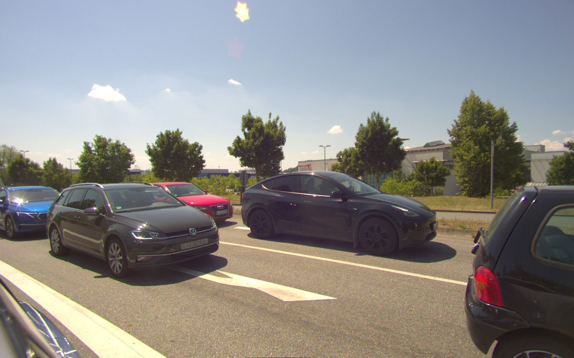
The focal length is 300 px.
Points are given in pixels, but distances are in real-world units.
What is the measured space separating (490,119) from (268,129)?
18647mm

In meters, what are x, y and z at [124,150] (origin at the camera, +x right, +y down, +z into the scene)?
(-22.22, -3.71, 42.02)

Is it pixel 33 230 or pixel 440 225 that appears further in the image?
pixel 33 230

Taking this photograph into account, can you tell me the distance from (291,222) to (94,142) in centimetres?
4351

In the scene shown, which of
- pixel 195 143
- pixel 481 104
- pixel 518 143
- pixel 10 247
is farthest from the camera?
pixel 195 143

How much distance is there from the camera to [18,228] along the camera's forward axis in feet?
26.5

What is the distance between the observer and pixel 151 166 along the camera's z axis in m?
38.8

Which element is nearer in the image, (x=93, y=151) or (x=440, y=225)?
(x=440, y=225)

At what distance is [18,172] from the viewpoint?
41190mm

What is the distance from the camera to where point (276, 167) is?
38.6 metres

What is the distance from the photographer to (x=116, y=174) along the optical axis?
41590 mm

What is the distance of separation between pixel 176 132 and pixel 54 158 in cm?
3447

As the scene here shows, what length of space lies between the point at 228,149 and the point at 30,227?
21146mm

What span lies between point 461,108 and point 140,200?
84.7ft

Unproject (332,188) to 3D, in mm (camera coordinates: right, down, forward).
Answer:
(1233, 268, 7417)

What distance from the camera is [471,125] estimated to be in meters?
24.1

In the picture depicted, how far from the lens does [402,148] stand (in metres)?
30.6

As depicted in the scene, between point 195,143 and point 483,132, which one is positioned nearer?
point 483,132

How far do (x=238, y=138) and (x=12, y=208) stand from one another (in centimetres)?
2109

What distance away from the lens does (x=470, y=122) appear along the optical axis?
23424 mm

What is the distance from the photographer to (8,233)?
830 centimetres

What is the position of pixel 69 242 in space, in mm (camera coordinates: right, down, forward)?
(-4091, 1215, 5716)

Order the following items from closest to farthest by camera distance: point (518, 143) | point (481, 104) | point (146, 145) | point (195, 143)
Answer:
point (518, 143), point (481, 104), point (146, 145), point (195, 143)
